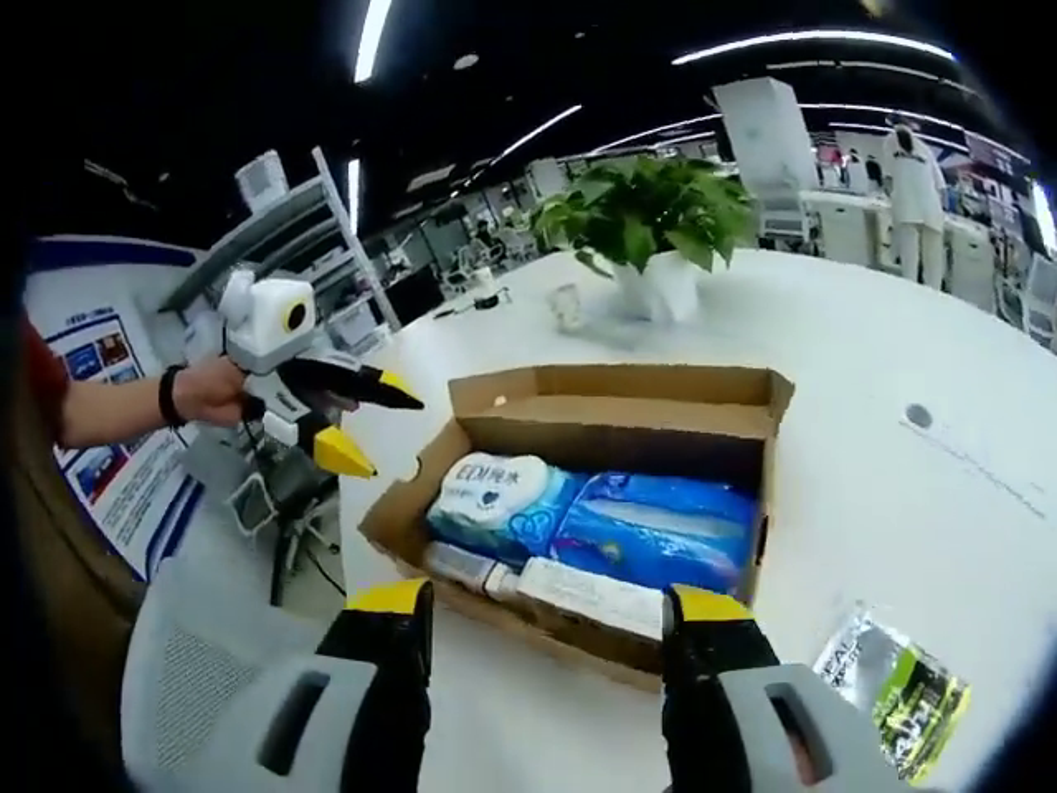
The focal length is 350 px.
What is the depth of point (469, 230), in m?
5.397
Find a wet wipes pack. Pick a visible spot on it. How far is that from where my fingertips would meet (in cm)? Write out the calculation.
Where the fingertips would meet: at (575, 569), depth ~ 12.8 cm
Wet wipes pack: at (501, 508), depth ~ 25.8 cm
Ahead = object depth - fingertip depth = 25.8 - 12.8 = 13.0 cm
Right of the fingertips ~ -4.5 cm
Down from the fingertips ~ 0.6 cm
Total distance = sqrt(ahead**2 + right**2 + down**2) = sqrt(13.0**2 + (-4.5)**2 + 0.6**2) = 13.8 cm
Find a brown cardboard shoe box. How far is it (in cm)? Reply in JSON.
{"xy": [636, 436], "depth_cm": 24.7}
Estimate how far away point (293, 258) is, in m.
2.431
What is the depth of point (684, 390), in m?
0.358
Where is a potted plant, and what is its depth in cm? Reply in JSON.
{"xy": [651, 215], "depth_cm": 44.4}
